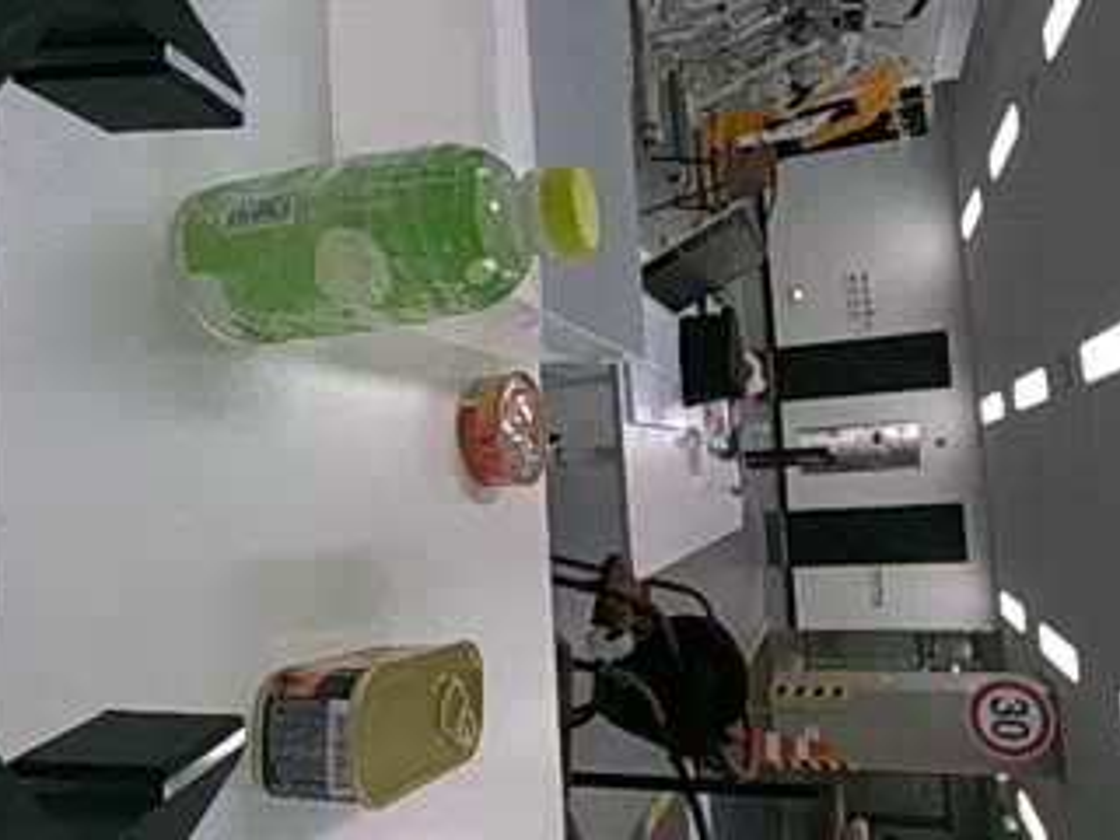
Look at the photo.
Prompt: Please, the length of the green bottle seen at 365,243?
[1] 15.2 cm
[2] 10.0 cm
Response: 1

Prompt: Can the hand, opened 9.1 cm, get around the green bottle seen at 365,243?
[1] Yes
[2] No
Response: 1

